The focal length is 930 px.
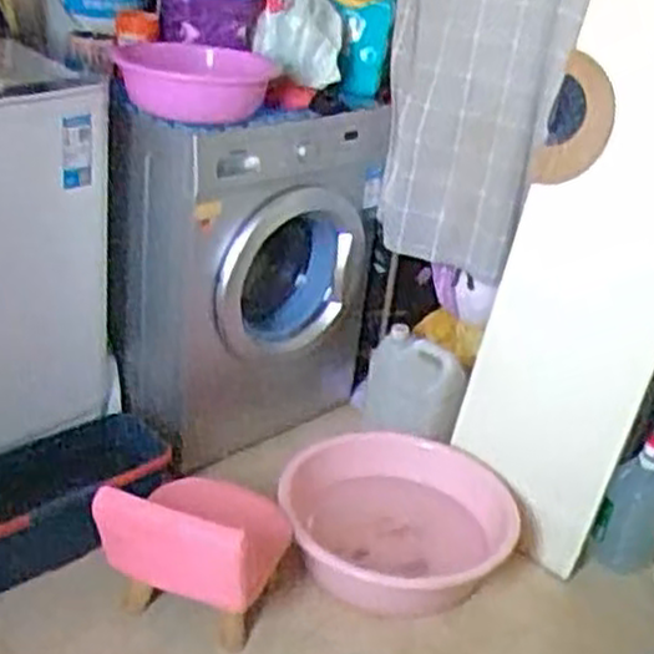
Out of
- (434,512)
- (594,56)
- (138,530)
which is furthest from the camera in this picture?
(434,512)

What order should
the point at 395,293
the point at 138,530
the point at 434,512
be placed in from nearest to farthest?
the point at 138,530
the point at 434,512
the point at 395,293

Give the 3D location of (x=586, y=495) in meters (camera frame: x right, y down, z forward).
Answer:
(0.555, 0.361, 2.000)

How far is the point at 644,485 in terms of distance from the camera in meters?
1.984

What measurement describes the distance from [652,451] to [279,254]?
3.011 ft

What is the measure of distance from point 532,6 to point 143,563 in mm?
1352

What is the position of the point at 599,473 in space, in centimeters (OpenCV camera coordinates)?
(58.6, 31.6, 200.6)

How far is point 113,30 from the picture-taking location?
1.915 m

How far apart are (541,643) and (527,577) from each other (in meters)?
0.191

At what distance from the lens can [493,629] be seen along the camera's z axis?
1.856 metres

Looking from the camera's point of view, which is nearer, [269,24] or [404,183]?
[269,24]

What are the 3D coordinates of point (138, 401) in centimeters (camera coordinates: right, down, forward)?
(-47.7, 19.0, 235.3)

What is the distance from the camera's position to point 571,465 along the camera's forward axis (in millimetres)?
2048

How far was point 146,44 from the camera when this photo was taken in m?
1.929

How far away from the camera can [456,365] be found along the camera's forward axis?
85.51 inches

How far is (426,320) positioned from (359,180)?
1.558ft

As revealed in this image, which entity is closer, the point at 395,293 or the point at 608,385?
the point at 608,385

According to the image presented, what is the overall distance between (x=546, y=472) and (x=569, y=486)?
61 mm

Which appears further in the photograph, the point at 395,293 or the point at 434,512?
the point at 395,293

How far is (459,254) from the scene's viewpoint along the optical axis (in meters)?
2.159

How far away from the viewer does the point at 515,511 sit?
1877 millimetres

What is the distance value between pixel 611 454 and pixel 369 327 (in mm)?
695

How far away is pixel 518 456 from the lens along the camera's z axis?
209.8 cm
